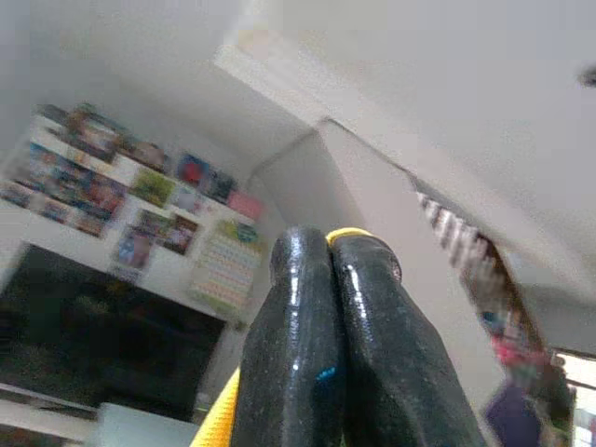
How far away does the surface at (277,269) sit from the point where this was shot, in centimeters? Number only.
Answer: 8.6
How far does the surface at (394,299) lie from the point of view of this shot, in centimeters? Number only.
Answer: 6.6
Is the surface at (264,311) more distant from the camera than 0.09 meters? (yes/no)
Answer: No
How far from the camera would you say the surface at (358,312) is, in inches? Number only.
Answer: 2.5
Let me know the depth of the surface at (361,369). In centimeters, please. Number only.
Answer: 5.9
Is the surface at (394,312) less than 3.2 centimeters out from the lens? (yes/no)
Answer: No
